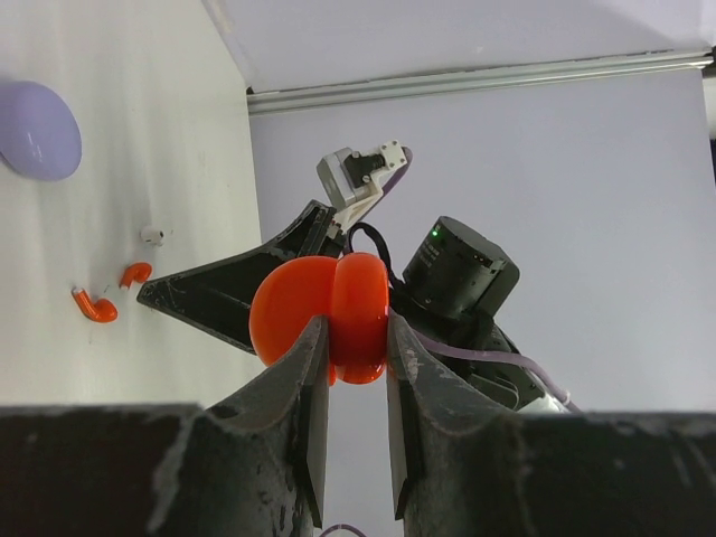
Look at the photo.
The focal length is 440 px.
Which of these two is further from the camera: the spot at 592,126, the spot at 201,460?
Answer: The spot at 592,126
what's the real distance the spot at 592,126 to the spot at 149,134
Answer: About 836 mm
Say which is more distant from the camera: the spot at 149,134 or the spot at 621,191.
Answer: The spot at 621,191
camera to the spot at 209,137 longer than camera to the spot at 252,495? Write 1 for yes and 0 for no.
Answer: 1
Find the depth of the spot at 265,144.
Answer: About 864 mm
